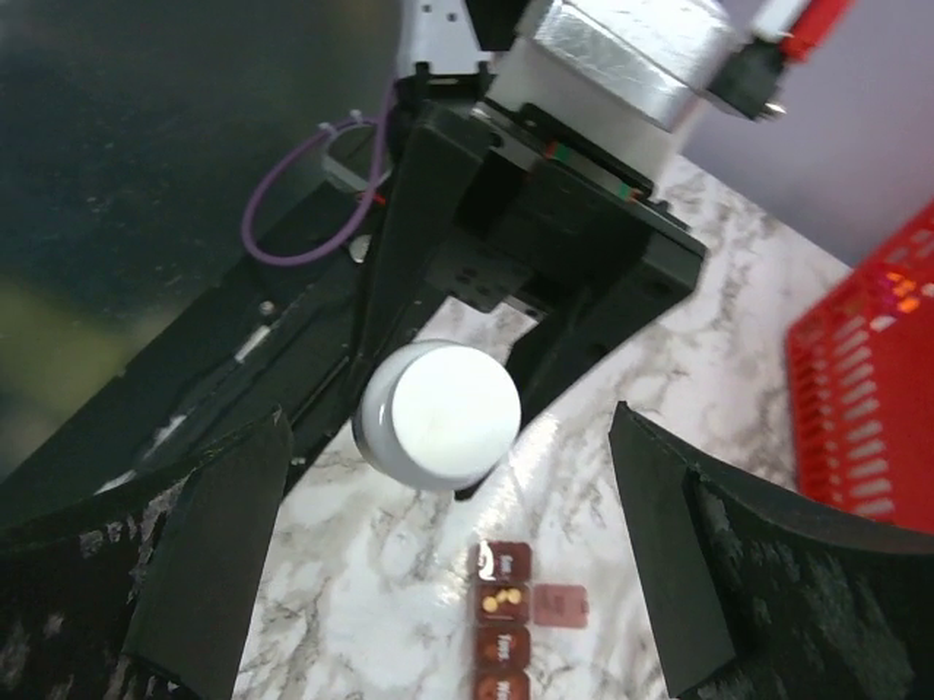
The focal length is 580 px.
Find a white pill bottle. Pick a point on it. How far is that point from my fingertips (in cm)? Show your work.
Where the fingertips would meet: at (447, 429), depth ≈ 14.9 cm
White pill bottle: at (440, 414), depth ≈ 16.4 cm
Ahead = object depth - fingertip depth = 16.4 - 14.9 = 1.5 cm
Right of the fingertips ≈ -0.3 cm
Down from the fingertips ≈ -0.2 cm
Total distance = sqrt(ahead^2 + right^2 + down^2) = sqrt(1.5^2 + (-0.3)^2 + (-0.2)^2) = 1.5 cm
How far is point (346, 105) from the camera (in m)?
0.577
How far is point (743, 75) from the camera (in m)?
0.122
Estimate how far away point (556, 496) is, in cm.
46.8
